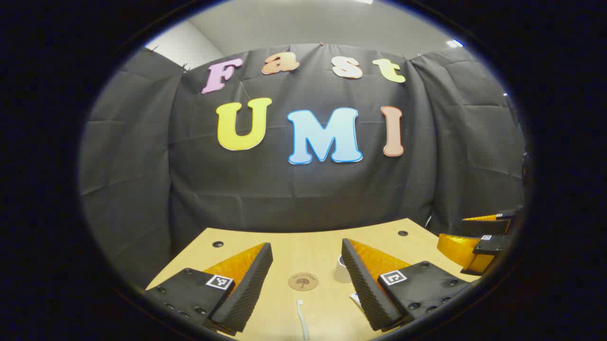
Seen from the camera, which is farther off, the coaster located at (303, 281) or the table located at (284, 246)?

the table

Compute the norm of the vector from the table located at (284, 246) to the surface at (384, 78).

144.1 cm

How far does the surface at (280, 65) lie from the point of view of this shot?

84.2 cm

Quick check: how far is the surface at (296, 139) from the coaster located at (303, 281)?

76.6 cm

Estimate, in the real 3D scene, the distance from the surface at (389, 186) to the surface at (280, 65).

123.2 cm

